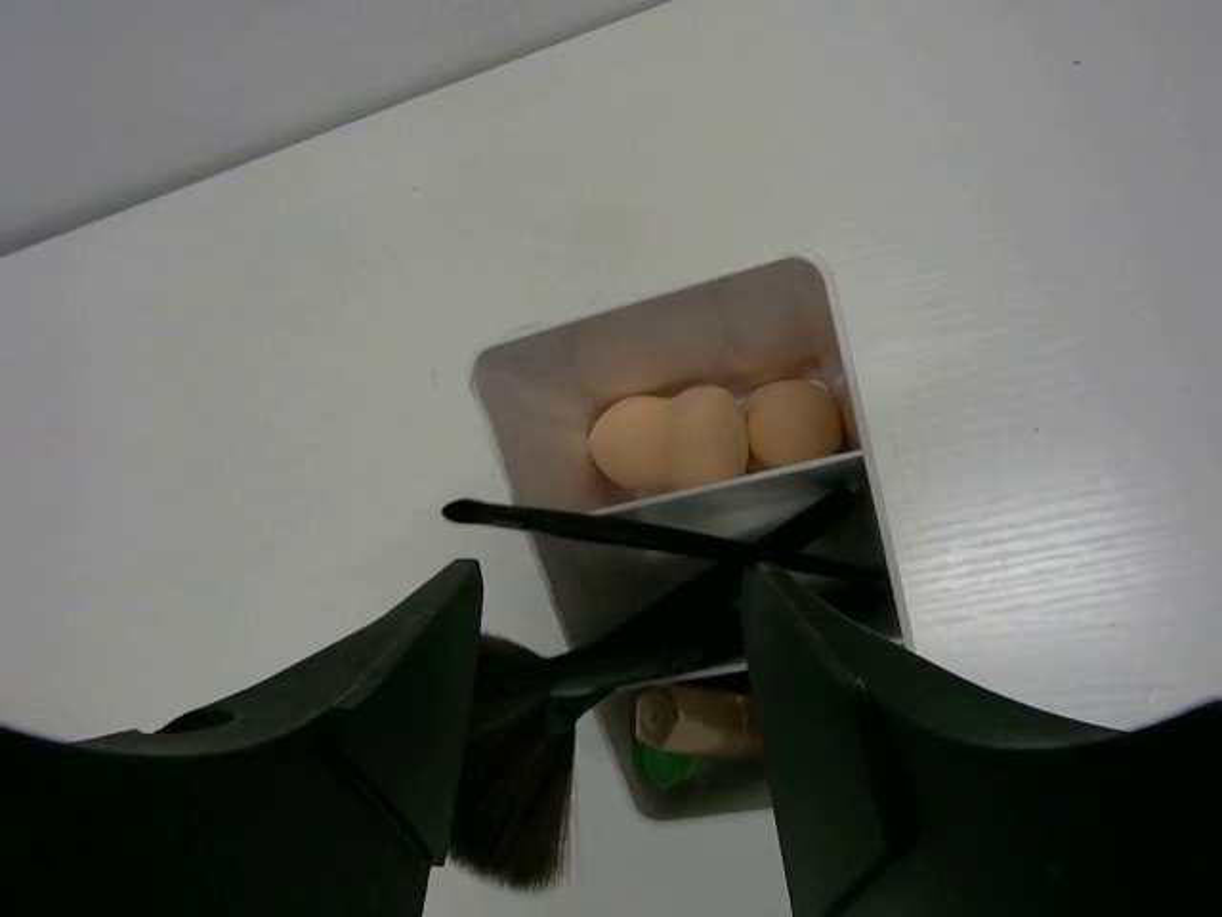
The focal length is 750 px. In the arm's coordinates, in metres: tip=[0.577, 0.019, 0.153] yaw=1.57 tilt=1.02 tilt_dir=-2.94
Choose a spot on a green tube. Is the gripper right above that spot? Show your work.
Green tube: pixel (659, 765)
Going straight down, the gripper lands at: (707, 572)
Offset right in the picture: about -0.017 m
Offset up in the picture: about -0.061 m
Picture right, in the arm's axes = (cos(yaw), sin(yaw)) = (cos(1.57), sin(1.57)) = (0.001, 1.000)
Picture up, in the arm's axes = (-sin(yaw), cos(yaw)) = (-1.000, 0.001)
Move = offset right * picture right + offset up * picture up = -0.017 * (0.001, 1.000) + (-0.061) * (-1.000, 0.001) = (0.061, -0.017) m
Goal = tip + move = (0.577, 0.019) + (0.061, -0.017) = (0.638, 0.002) m
Length of the move = sqrt(0.061^2 + (-0.017)^2) = 0.063 m
Lined up (within 0.02 m)? 0.063 >= 0.02, so no
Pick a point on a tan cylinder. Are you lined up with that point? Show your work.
Tan cylinder: pixel (703, 717)
Going straight down, the gripper lands at: (707, 572)
Offset right in the picture: about 0.001 m
Offset up in the picture: about -0.042 m
Picture right, in the arm's axes = (cos(yaw), sin(yaw)) = (cos(1.57), sin(1.57)) = (0.001, 1.000)
Picture up, in the arm's axes = (-sin(yaw), cos(yaw)) = (-1.000, 0.001)
Move = offset right * picture right + offset up * picture up = 0.001 * (0.001, 1.000) + (-0.042) * (-1.000, 0.001) = (0.042, 0.001) m
Goal = tip + move = (0.577, 0.019) + (0.042, 0.001) = (0.619, 0.020) m
Length of the move = sqrt(0.042^2 + 0.001^2) = 0.042 m
Lined up (within 0.02 m)? 0.042 >= 0.02, so no
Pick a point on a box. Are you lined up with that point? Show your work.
Box: pixel (545, 392)
Going straight down, the gripper lands at: (707, 572)
Offset right in the picture: about -0.039 m
Offset up in the picture: about 0.053 m
Picture right, in the arm's axes = (cos(yaw), sin(yaw)) = (cos(1.57), sin(1.57)) = (0.001, 1.000)
Picture up, in the arm's axes = (-sin(yaw), cos(yaw)) = (-1.000, 0.001)
Move = offset right * picture right + offset up * picture up = -0.039 * (0.001, 1.000) + 0.053 * (-1.000, 0.001) = (-0.053, -0.039) m
Goal = tip + move = (0.577, 0.019) + (-0.053, -0.039) = (0.524, -0.020) m
Length of the move = sqrt((-0.053)^2 + (-0.039)^2) = 0.066 m
Lined up (within 0.02 m)? 0.066 >= 0.02, so no
